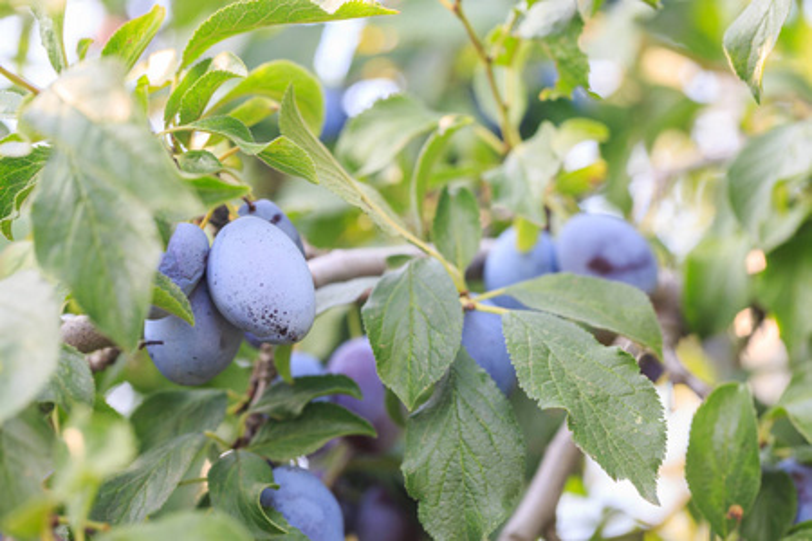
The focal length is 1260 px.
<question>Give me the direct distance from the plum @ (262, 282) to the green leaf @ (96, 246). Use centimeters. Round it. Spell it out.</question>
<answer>Eight centimetres.</answer>
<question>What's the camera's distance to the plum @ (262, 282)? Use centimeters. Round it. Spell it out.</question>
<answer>Forty centimetres.</answer>
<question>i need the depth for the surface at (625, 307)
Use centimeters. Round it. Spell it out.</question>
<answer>Forty-seven centimetres.</answer>
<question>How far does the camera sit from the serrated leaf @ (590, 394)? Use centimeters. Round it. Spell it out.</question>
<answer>Forty-one centimetres.</answer>
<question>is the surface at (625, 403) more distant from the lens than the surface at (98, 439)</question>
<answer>Yes.</answer>
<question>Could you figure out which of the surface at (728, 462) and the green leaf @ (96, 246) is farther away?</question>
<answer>The surface at (728, 462).</answer>
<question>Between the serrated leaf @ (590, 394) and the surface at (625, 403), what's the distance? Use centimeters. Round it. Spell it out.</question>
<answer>One centimetre.</answer>
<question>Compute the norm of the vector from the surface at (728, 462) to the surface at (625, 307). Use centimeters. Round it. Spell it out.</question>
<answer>Seven centimetres.</answer>
